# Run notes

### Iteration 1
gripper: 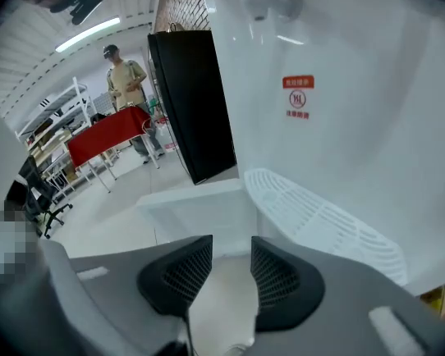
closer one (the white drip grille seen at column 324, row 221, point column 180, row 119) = the white drip grille seen at column 324, row 221
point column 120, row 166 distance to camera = 79 inches
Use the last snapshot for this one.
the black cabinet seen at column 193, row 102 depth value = 28 inches

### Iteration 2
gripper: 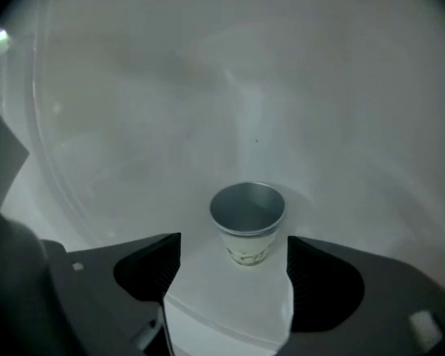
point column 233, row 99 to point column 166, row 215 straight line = 14 inches

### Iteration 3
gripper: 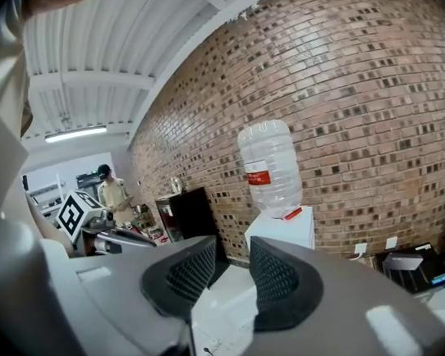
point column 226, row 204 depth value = 47 inches
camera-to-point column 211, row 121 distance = 41 inches
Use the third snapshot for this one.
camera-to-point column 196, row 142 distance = 48 inches
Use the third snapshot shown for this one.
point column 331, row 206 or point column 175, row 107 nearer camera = point column 331, row 206
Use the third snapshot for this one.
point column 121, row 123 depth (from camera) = 97 inches
